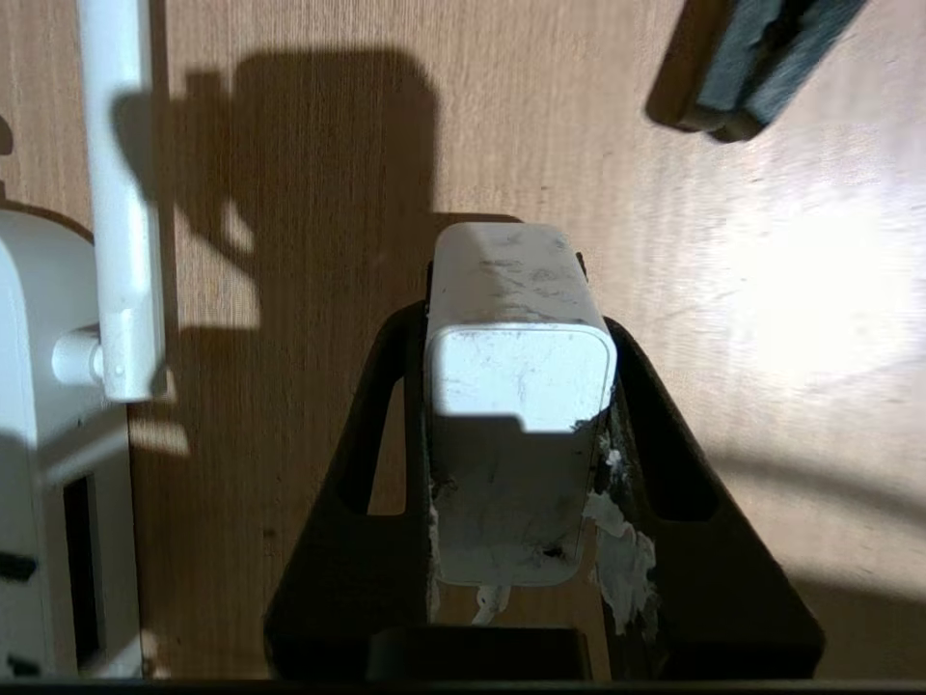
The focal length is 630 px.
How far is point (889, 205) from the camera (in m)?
0.151
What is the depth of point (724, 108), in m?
0.138
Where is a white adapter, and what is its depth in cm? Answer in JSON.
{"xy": [519, 358], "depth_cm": 9.6}
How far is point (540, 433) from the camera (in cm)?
10.2
